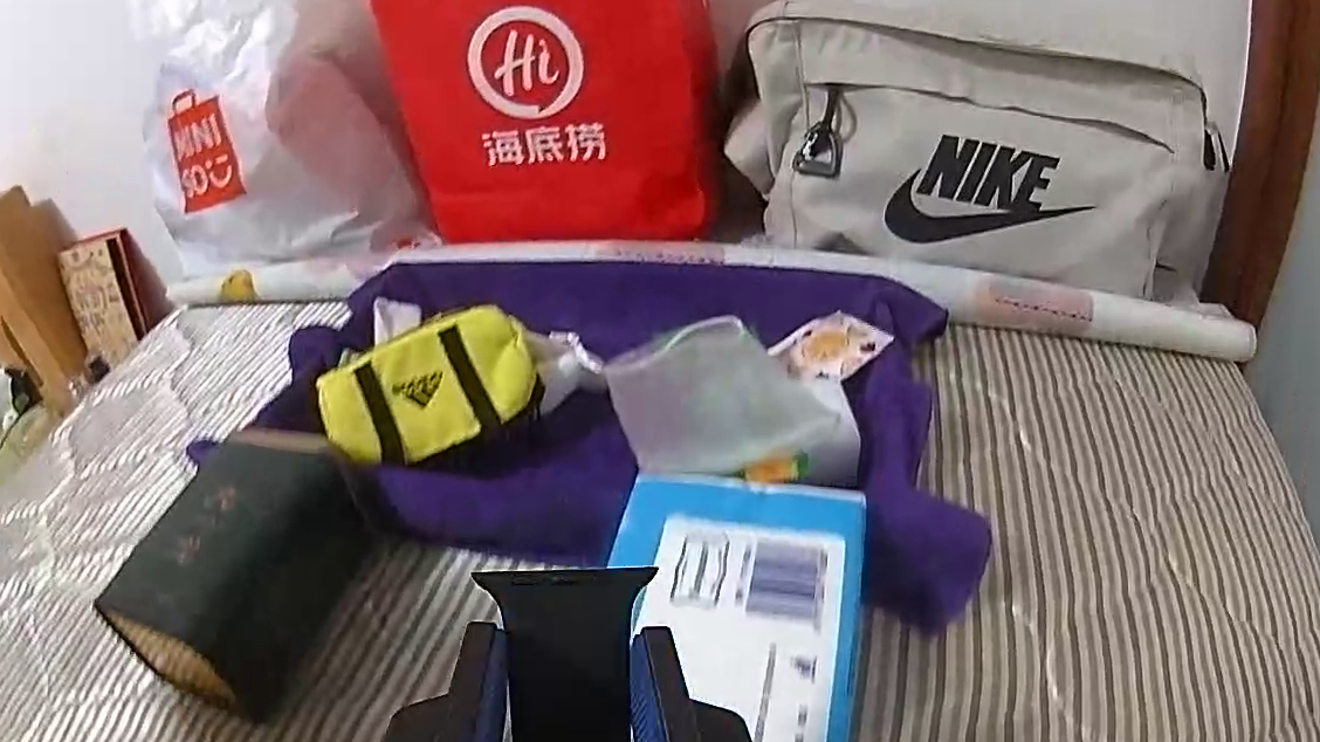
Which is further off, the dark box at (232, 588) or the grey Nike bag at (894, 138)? The grey Nike bag is the farther one.
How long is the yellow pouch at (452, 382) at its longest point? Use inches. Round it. It's 4 in long.
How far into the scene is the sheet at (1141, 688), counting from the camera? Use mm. Around 220 mm.
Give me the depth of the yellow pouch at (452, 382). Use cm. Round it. 36 cm from the camera.
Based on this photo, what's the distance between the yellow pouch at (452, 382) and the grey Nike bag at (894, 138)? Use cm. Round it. The distance is about 31 cm.
